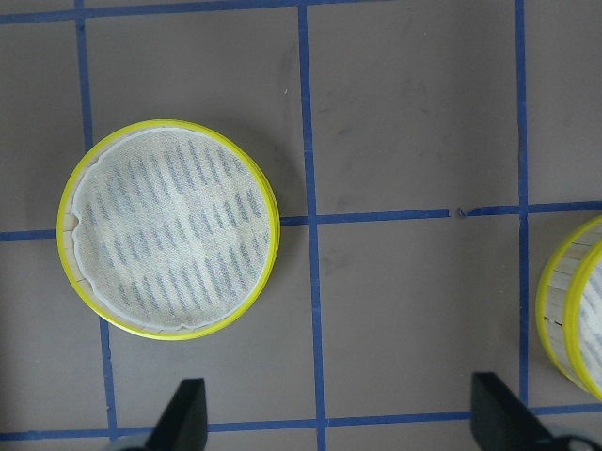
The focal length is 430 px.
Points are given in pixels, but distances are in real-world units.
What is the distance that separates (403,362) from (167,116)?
1.270 ft

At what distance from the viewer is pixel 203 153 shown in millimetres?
461

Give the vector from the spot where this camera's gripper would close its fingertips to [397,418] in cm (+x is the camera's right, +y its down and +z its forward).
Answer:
(9.6, 17.1, 35.1)

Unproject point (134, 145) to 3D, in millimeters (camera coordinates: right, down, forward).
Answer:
(-176, -79, 445)

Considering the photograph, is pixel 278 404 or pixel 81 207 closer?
pixel 81 207

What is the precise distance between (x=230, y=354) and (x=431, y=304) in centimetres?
23.8

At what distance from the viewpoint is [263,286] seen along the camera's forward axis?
451 millimetres

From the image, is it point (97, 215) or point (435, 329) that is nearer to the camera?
point (97, 215)

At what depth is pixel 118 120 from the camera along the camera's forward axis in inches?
18.94

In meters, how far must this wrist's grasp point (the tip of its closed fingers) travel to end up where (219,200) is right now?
0.337

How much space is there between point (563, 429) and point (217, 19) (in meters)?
0.621

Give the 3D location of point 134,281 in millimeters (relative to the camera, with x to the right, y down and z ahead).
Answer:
(-185, 63, 468)

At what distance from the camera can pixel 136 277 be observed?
46.8 centimetres

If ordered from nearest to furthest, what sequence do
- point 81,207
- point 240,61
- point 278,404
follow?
point 81,207 < point 240,61 < point 278,404

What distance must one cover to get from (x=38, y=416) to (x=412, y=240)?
0.485 meters

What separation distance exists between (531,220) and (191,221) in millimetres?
381

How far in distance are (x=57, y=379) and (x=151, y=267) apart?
187mm

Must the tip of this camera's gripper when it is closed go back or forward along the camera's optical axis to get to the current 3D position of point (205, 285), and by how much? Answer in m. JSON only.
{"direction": "forward", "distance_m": 0.312}

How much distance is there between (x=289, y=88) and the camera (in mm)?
480

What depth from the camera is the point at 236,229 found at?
0.470 meters

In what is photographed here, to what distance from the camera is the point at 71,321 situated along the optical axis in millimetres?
499

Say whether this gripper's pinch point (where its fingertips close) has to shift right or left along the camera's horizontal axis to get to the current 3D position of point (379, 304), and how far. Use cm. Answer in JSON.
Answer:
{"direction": "right", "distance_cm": 7.3}

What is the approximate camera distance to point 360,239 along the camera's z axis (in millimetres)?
494

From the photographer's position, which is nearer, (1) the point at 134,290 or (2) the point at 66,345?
(1) the point at 134,290

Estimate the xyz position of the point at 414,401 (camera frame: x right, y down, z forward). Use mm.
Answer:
(126, 210, 509)

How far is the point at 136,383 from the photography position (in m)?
0.506

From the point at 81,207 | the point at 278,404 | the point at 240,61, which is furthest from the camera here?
the point at 278,404
